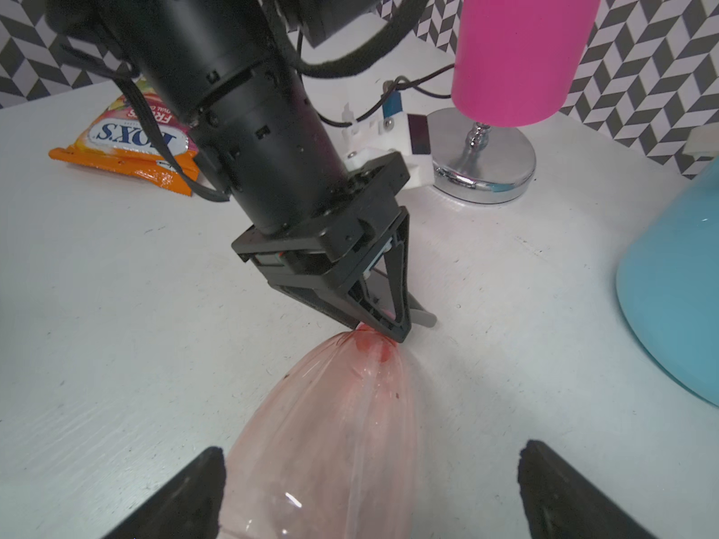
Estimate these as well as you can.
Looking through the camera, the colourful snack packet at (134, 139) is about 0.29 m away.
From where the picture was taken, the spot at (302, 254) is about 0.15 m away.
The spot at (17, 490) lies at a distance from the colourful snack packet at (134, 139) of about 0.27 m.
The z-distance from the camera to the spot at (437, 304) is 0.25 m.
